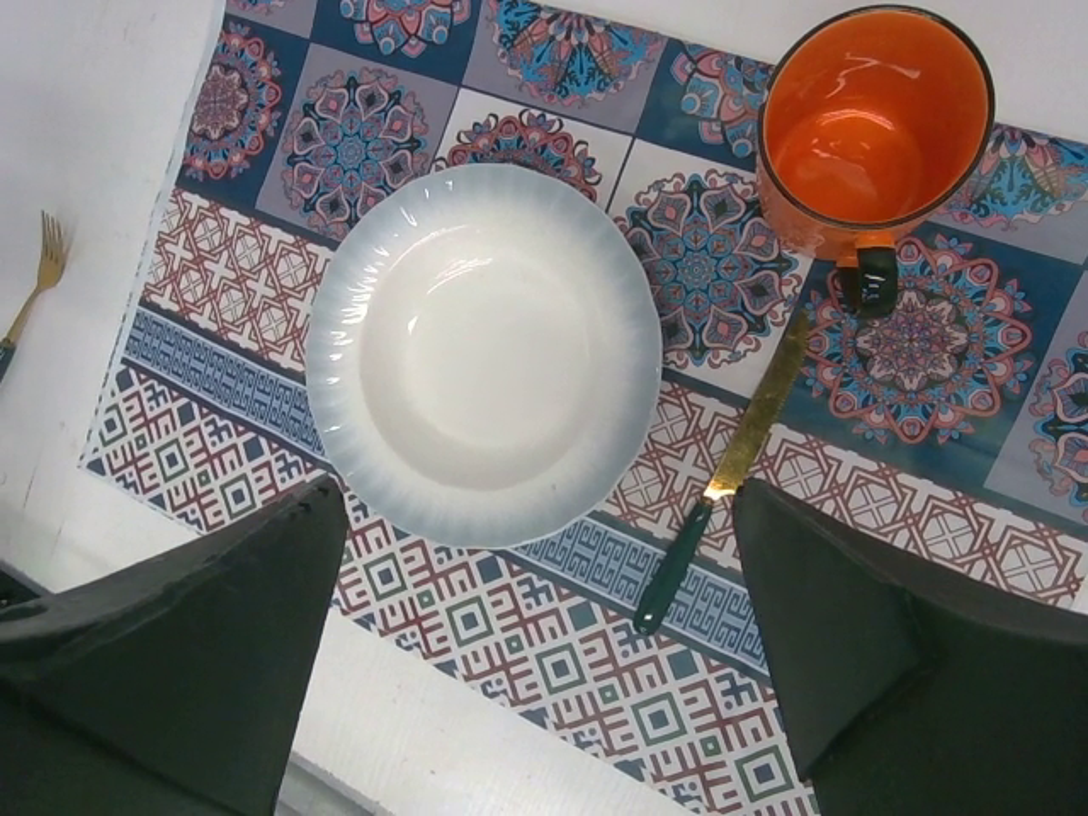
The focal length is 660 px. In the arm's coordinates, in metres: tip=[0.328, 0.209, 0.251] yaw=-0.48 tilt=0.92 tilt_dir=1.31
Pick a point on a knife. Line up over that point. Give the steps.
Knife: pixel (776, 383)
Where the gripper would land: (659, 448)
Gap right in the image ≈ 0.062 m
Gap up in the image ≈ 0.036 m
Image right, in the arm's axes = (cos(yaw), sin(yaw)) = (cos(-0.48), sin(-0.48)) = (0.887, -0.462)
Image up, in the arm's axes = (-sin(yaw), cos(yaw)) = (0.462, 0.887)
Move = gap right * image right + gap up * image up = 0.062 * (0.887, -0.462) + 0.036 * (0.462, 0.887) = (0.072, 0.003) m
Target = tip + move = (0.328, 0.209) + (0.072, 0.003) = (0.400, 0.212) m
Distance to move = sqrt(0.072^2 + 0.003^2) = 0.072 m
Lined up before the move (within 0.02 m)? 0.072 >= 0.02, so no
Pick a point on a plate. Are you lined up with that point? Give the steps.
Plate: pixel (485, 340)
Where the gripper would land: (659, 448)
Gap right in the image ≈ -0.099 m
Gap up in the image ≈ 0.062 m
Image right, in the arm's axes = (cos(yaw), sin(yaw)) = (cos(-0.48), sin(-0.48)) = (0.887, -0.462)
Image up, in the arm's axes = (-sin(yaw), cos(yaw)) = (0.462, 0.887)
Move = gap right * image right + gap up * image up = -0.099 * (0.887, -0.462) + 0.062 * (0.462, 0.887) = (-0.059, 0.101) m
Target = tip + move = (0.328, 0.209) + (-0.059, 0.101) = (0.269, 0.310) m
Distance to move = sqrt((-0.059)^2 + 0.101^2) = 0.117 m
Lined up (within 0.02 m)? 0.117 >= 0.02, so no
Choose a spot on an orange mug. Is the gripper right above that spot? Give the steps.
Orange mug: pixel (878, 109)
Where the gripper would land: (659, 448)
Gap right in the image ≈ 0.111 m
Gap up in the image ≈ 0.170 m
Image right, in the arm's axes = (cos(yaw), sin(yaw)) = (cos(-0.48), sin(-0.48)) = (0.887, -0.462)
Image up, in the arm's axes = (-sin(yaw), cos(yaw)) = (0.462, 0.887)
Move = gap right * image right + gap up * image up = 0.111 * (0.887, -0.462) + 0.170 * (0.462, 0.887) = (0.177, 0.100) m
Target = tip + move = (0.328, 0.209) + (0.177, 0.100) = (0.505, 0.309) m
Distance to move = sqrt(0.177^2 + 0.100^2) = 0.203 m
Lined up (within 0.02 m)? 0.203 >= 0.02, so no
